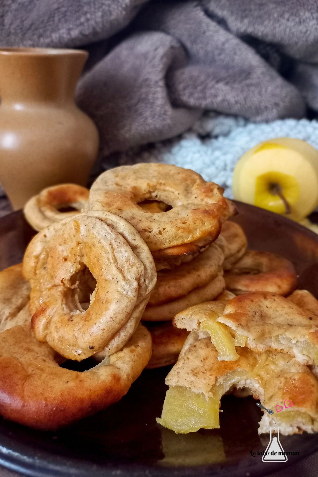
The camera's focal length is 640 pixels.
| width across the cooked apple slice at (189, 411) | 3.0 cm |
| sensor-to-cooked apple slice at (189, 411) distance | 34.8 cm |
